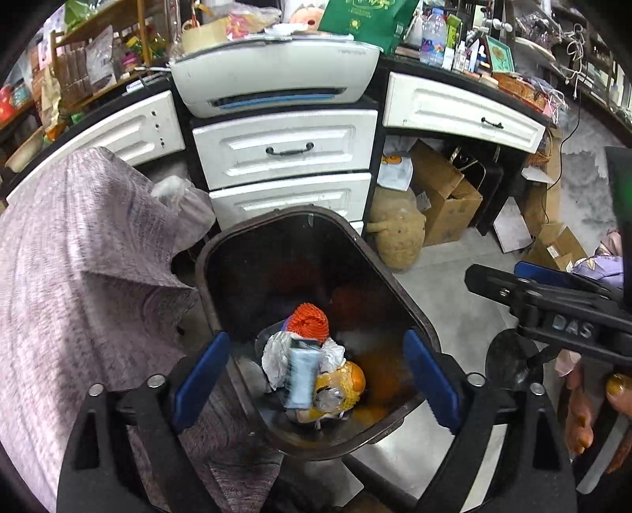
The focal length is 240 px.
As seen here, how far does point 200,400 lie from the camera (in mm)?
72

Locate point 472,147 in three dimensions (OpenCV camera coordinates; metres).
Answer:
(0.736, -0.556, 0.874)

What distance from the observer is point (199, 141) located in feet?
1.462

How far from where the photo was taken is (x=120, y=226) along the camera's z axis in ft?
0.425

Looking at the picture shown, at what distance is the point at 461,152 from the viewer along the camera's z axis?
0.895 meters

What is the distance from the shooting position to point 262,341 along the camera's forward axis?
522 mm

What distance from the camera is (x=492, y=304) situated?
850 mm

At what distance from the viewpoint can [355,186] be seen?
2.093 feet

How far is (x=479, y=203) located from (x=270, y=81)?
36.92 inches

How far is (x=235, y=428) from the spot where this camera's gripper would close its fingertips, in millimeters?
146

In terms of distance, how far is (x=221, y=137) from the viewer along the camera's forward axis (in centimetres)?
45.6

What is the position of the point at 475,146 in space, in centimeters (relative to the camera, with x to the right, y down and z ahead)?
(76.0, -56.7, 87.9)

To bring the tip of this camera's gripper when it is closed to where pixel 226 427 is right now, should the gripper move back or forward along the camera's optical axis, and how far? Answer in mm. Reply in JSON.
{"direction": "forward", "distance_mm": 32}

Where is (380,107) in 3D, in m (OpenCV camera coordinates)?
(0.156, -0.384, 0.486)

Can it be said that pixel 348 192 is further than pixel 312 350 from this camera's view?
Yes

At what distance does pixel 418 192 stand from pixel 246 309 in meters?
0.849

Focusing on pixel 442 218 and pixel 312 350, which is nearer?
pixel 312 350

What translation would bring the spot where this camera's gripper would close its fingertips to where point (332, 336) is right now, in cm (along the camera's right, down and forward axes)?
(3.4, 11.7, 37.0)

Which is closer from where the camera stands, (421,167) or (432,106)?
(432,106)

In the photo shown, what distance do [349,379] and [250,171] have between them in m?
0.514

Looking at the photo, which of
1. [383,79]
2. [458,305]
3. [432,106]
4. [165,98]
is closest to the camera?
[165,98]

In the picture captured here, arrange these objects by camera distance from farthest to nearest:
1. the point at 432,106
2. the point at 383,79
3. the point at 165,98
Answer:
the point at 432,106, the point at 383,79, the point at 165,98

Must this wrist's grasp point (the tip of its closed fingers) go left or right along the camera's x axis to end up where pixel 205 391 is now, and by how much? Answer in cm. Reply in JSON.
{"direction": "left", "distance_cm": 4.3}

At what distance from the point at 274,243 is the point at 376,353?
237mm

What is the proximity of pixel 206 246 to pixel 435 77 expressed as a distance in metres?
0.628

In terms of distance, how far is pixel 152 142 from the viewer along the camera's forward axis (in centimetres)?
39.9

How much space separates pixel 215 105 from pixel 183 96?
0.244 feet
